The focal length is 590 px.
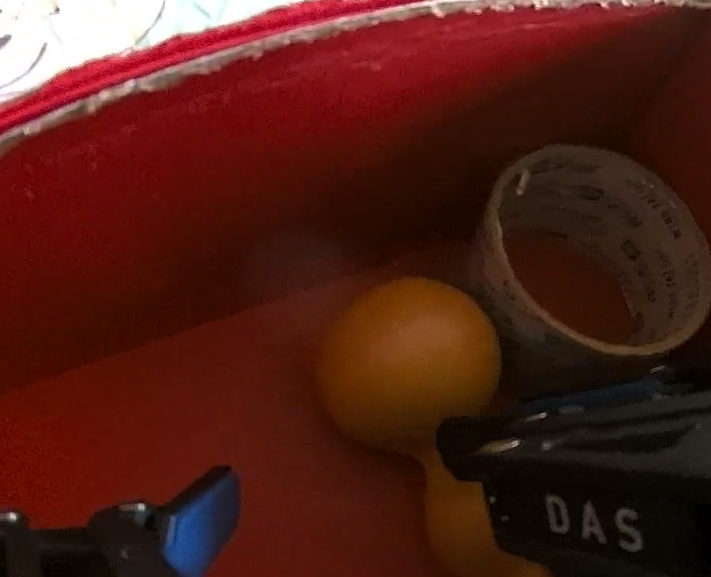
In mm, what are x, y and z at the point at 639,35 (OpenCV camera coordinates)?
(84, -78, 150)

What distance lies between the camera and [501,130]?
177 mm

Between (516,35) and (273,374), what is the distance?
0.145 metres

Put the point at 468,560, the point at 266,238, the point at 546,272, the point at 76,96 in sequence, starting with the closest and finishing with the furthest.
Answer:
the point at 76,96 < the point at 468,560 < the point at 266,238 < the point at 546,272

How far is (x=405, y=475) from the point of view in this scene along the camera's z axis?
20.2cm

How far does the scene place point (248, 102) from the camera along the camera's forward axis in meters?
0.129

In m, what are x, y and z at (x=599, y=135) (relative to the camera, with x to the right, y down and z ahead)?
(0.089, -0.058, 0.198)

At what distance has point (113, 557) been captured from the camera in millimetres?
80

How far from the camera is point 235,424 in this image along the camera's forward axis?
208mm

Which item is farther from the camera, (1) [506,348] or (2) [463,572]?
(1) [506,348]

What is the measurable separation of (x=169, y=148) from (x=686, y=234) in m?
0.172

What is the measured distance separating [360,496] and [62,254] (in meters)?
0.128

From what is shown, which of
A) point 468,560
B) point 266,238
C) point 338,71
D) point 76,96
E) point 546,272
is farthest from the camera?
point 546,272

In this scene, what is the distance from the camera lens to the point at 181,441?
20.4cm

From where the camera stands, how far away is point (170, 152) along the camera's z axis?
0.133m

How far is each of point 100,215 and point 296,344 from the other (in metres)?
0.100

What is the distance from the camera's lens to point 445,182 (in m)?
0.195

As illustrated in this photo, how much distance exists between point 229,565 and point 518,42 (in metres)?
0.189

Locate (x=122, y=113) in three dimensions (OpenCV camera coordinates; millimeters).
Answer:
(-50, -38, 115)

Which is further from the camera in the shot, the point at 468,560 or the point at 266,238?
the point at 266,238

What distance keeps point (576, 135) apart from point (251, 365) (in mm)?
147

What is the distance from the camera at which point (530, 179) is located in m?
0.201

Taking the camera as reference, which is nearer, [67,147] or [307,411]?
[67,147]
